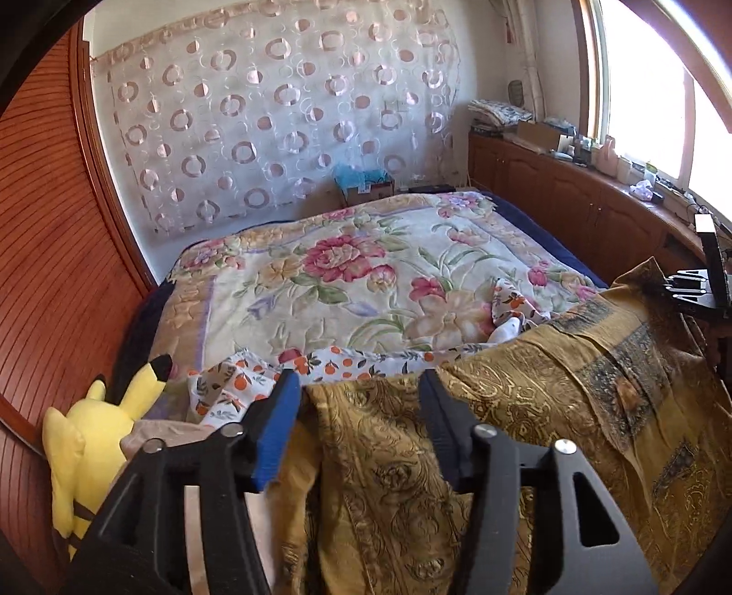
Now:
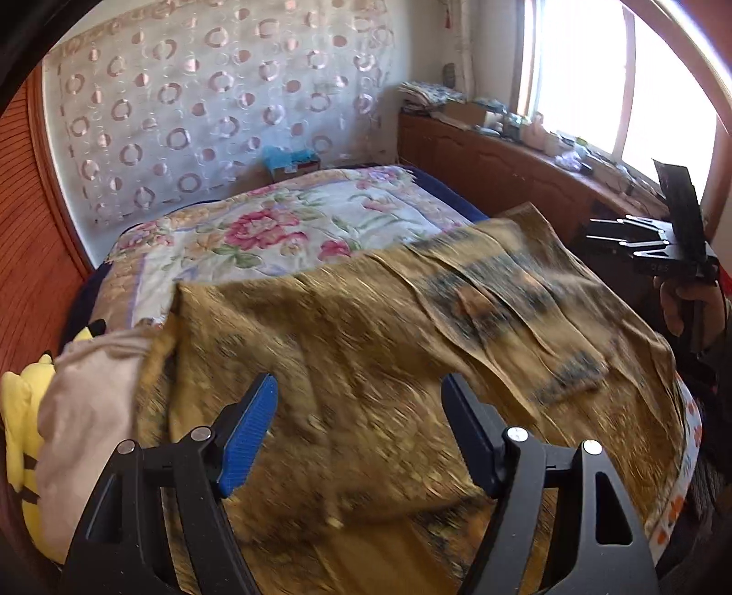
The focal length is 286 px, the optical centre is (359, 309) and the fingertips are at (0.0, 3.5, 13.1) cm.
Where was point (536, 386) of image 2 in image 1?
[655, 479]
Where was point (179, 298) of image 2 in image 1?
[314, 415]
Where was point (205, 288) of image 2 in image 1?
[341, 389]
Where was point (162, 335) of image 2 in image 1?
[299, 463]
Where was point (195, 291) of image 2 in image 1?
[333, 402]
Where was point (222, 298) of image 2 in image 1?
[365, 402]
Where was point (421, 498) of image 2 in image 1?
out of view
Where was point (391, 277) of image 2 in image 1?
[556, 369]
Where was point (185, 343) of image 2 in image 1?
[333, 476]
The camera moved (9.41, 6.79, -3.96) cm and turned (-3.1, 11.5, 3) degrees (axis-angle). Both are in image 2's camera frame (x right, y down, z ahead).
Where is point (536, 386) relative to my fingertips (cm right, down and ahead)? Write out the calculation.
In image 1: (655, 479)
Lens distortion: too large to triangulate
Estimated depth ~ 19.9 cm
Right of the camera ~ 14.8 cm
Down from the camera ~ 6.5 cm
From the fingertips = (right, down, depth) - fingertips = (14.8, 6.5, 19.9) - (0.0, 3.5, 13.1) = (14.8, 3.0, 6.8) cm
If I closed now, would that point be between the fingertips? no
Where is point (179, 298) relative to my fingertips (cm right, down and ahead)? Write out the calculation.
In image 1: (314, 415)
Lens distortion: large, but it has little effect on this depth
Without the rotation = (314, 415) rotated by (3.1, -11.5, -3) degrees = (259, 406)
Parallax in y = 406 - 298 = 108 px
Pixels from centre = 406 - 309 = 97 px
Depth = (focal length * move down - pixels from centre * move ahead) / parallax = (286 * 6.79 - 97 * (-3.96)) / 108 = (1941.94 - (-384.12)) / 108 = 2326.06 / 108 = 21.5 cm
Right of the camera ~ -15.9 cm
Down from the camera ~ -0.9 cm
From the fingertips = (right, down, depth) - fingertips = (-15.9, -0.9, 21.5) - (0.0, 3.5, 13.1) = (-15.9, -4.4, 8.4) cm
If I closed now, would that point be between the fingertips? no
